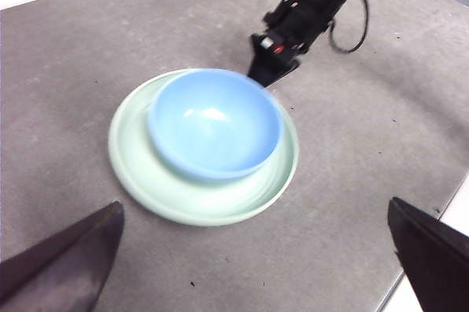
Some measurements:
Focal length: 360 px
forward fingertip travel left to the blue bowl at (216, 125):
12.7 in
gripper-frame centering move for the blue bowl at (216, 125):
2.1 in to the left, 3.6 in down
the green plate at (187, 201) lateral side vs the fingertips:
left
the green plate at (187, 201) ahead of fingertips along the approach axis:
8.9 in
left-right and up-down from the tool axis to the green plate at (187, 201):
3.0 in to the left, 5.6 in down
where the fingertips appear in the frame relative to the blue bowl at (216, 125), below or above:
below
